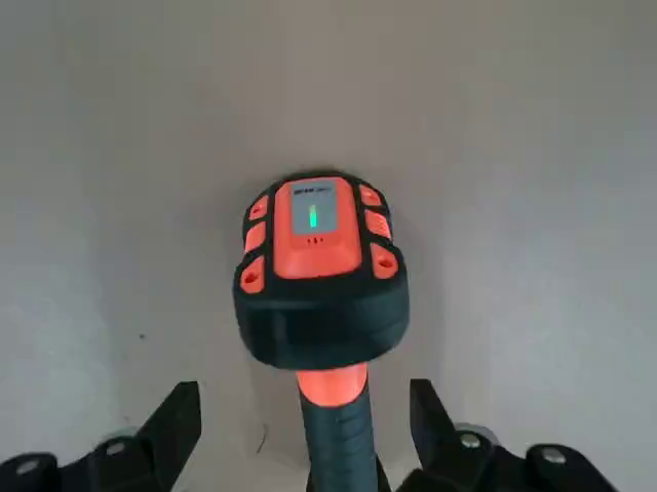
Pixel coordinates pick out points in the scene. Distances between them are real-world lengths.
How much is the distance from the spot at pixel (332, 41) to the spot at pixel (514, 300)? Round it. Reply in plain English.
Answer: approx 0.18 m
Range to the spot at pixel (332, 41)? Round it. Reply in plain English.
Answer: Its depth is about 0.20 m.
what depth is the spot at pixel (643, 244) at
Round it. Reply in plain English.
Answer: It's roughly 0.23 m from the lens.
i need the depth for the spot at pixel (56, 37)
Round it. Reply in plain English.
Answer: Looks like 0.20 m.
